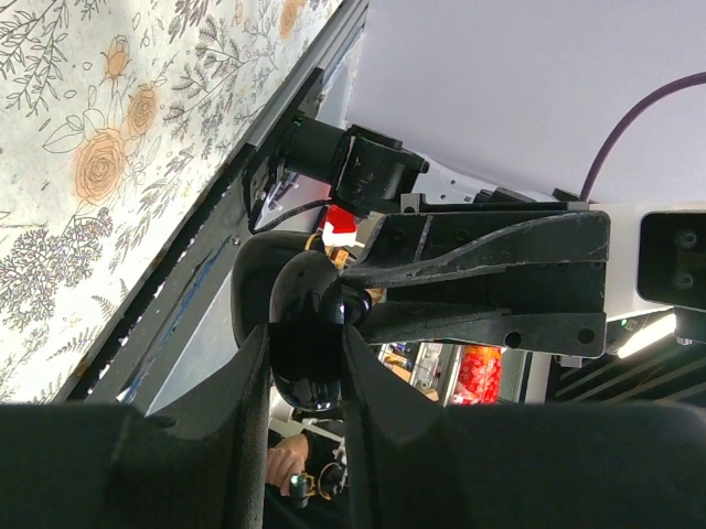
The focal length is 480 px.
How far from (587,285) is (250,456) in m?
0.188

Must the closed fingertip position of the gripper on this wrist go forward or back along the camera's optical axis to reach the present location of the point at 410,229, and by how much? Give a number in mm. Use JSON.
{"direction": "forward", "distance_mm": 83}

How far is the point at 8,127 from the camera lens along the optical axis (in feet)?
0.575

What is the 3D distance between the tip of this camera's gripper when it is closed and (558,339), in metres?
0.126

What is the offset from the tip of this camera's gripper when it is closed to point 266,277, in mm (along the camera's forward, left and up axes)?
(11, 16, 16)

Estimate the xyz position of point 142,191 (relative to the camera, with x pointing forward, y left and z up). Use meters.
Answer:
(0.290, 0.133, 0.046)

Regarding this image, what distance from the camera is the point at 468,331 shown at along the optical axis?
0.665 ft

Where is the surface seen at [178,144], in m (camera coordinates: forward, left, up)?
(0.313, 0.119, 0.081)

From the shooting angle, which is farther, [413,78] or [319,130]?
[413,78]

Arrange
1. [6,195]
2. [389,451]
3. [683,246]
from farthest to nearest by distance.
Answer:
[683,246]
[6,195]
[389,451]

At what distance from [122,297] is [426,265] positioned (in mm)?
226

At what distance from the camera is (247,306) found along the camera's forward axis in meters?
0.164

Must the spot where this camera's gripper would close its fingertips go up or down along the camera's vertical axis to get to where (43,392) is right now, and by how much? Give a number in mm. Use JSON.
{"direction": "down", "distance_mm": 55}

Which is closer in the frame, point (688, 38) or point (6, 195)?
point (6, 195)

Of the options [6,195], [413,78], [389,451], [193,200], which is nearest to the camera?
[389,451]

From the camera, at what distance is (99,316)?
0.962 ft

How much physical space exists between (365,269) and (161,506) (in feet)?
0.482

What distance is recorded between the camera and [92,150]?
0.228 m

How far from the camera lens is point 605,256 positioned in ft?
0.699

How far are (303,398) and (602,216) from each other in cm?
15.4

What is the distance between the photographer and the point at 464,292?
23.6 centimetres

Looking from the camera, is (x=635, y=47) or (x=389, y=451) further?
(x=635, y=47)

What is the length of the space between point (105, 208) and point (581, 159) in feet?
2.494

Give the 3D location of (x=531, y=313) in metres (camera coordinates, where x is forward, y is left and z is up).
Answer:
(0.216, -0.078, -0.022)

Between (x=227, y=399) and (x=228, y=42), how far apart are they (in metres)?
0.311

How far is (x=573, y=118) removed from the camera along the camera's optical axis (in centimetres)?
75.3

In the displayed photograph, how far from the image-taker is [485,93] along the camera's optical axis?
2.509 feet
